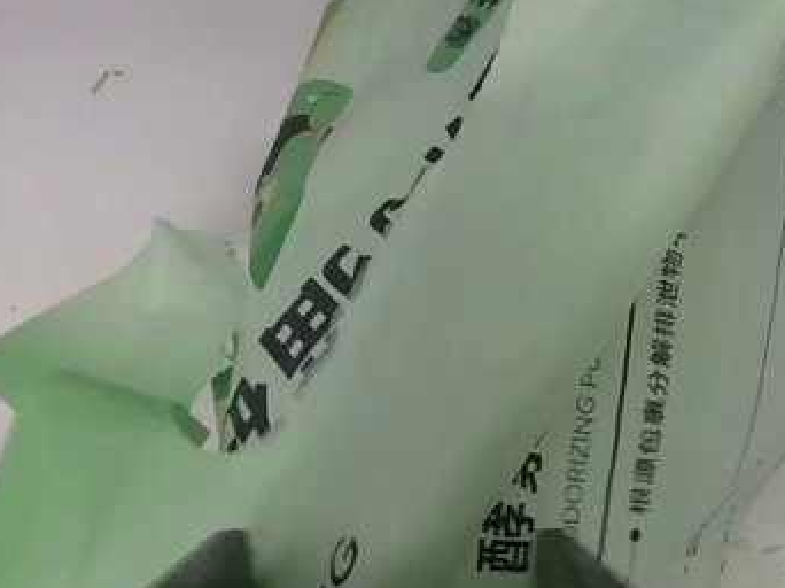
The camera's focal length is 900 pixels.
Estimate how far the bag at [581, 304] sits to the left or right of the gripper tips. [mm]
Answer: Right: 29 millimetres
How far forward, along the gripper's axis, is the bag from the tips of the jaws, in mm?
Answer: 18 millimetres
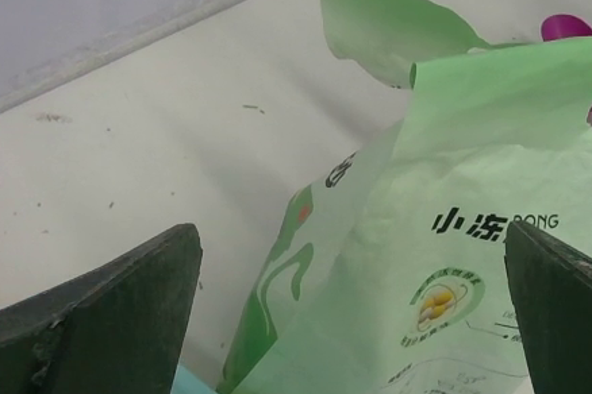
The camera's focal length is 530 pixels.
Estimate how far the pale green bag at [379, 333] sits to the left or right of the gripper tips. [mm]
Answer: Right: 11 millimetres
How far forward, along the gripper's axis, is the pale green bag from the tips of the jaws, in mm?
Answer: 6 millimetres
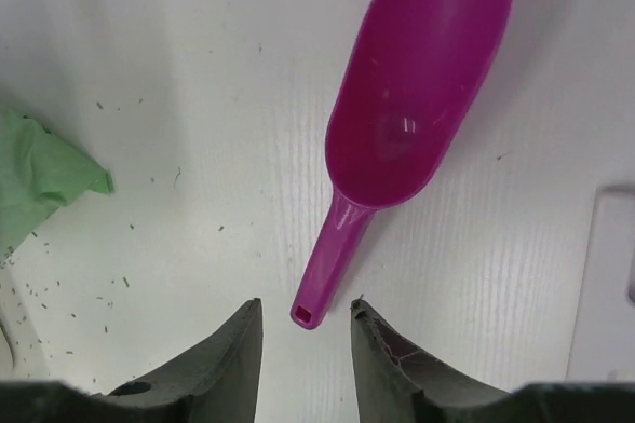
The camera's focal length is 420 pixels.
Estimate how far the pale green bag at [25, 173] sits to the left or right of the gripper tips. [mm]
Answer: Left: 215 millimetres
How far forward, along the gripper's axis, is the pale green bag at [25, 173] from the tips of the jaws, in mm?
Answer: 170 millimetres
